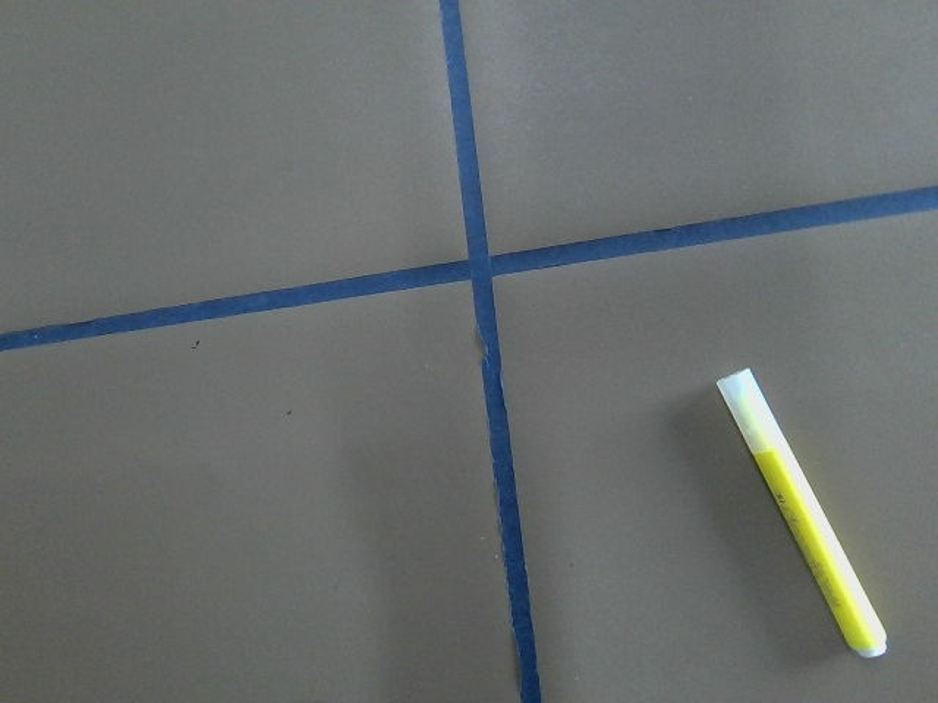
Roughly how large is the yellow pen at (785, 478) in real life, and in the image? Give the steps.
Physical span: about 13.4 cm
Opposite edges: (733, 374), (875, 656)
Span in the image = sqrt((875 - 733)^2 + (656 - 374)^2) = 316 px
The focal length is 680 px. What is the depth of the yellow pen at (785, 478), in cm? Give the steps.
Depth = focal length * physical span / span in the image = 680 * 13.4 / 316 = 28.8 cm
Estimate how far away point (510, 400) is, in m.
0.33
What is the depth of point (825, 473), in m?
0.30
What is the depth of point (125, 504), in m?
0.37
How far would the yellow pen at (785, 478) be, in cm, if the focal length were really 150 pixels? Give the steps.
Depth = focal length * physical span / span in the image = 150 * 13.4 / 316 = 6.4 cm
